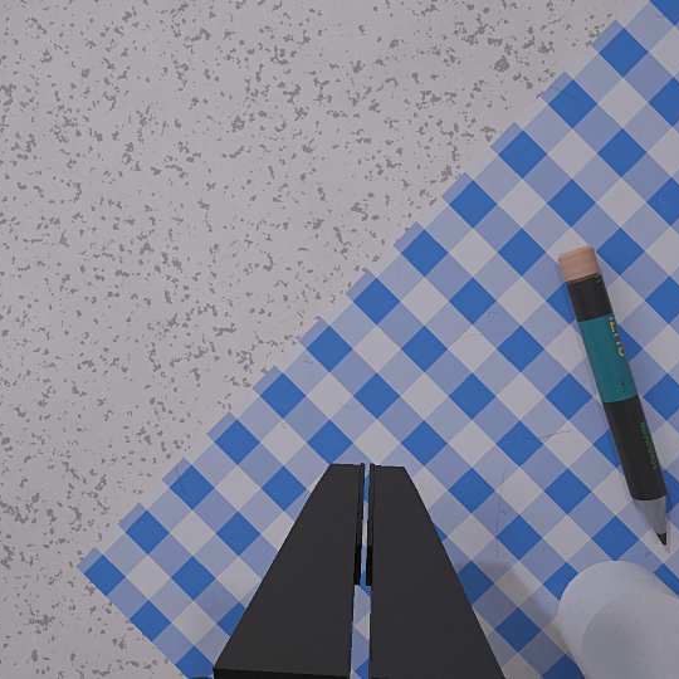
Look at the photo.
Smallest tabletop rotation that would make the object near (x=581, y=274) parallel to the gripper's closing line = 70°
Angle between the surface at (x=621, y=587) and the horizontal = 90°
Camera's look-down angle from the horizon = 85°
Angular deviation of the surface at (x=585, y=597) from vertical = 0°
